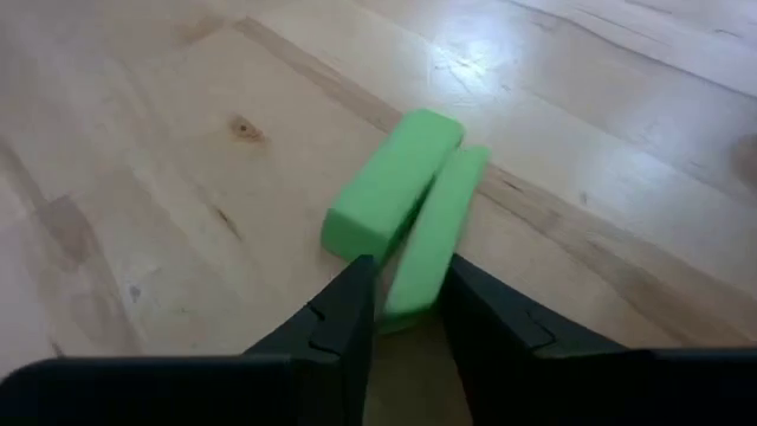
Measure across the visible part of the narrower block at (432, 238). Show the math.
Physical span ~ 1.1 cm
Endpoints: (411, 230), (456, 247)
Span in pixels = sqrt((456 - 411)**2 + (247 - 230)**2) = 48 px
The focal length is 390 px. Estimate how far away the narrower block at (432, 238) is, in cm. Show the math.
Distance from the camera = focal length * physical span / span in pixels = 390 * 1.1 / 48 = 8.9 cm
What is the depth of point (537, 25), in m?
0.166
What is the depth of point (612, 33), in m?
0.160
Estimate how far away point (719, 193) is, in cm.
11.3
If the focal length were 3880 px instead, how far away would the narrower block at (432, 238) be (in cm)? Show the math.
Distance from the camera = focal length * physical span / span in pixels = 3880 * 1.1 / 48 = 88.9 cm
